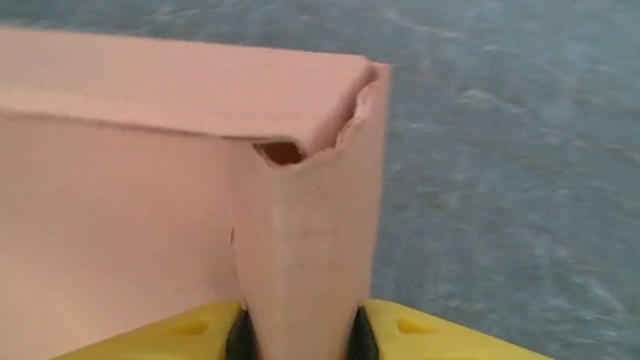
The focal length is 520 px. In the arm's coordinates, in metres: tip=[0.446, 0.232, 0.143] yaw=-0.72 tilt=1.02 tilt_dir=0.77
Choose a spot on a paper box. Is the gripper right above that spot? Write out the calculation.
Paper box: pixel (76, 186)
Where the gripper would land: (303, 323)
Gap right in the image ≈ -0.054 m
Gap up in the image ≈ 0.037 m
Image right, in the arm's axes = (cos(yaw), sin(yaw)) = (cos(-0.72), sin(-0.72)) = (0.752, -0.659)
Image up, in the arm's axes = (-sin(yaw), cos(yaw)) = (0.659, 0.752)
Move = gap right × image right + gap up × image up = -0.054 × (0.752, -0.659) + 0.037 × (0.659, 0.752) = (-0.016, 0.063) m
Target = tip + move = (0.446, 0.232) + (-0.016, 0.063) = (0.430, 0.295) m
Distance to move = √((-0.016)² + 0.063²) = 0.065 m
Lined up (within 0.02 m)? 0.065 ≥ 0.02, so no
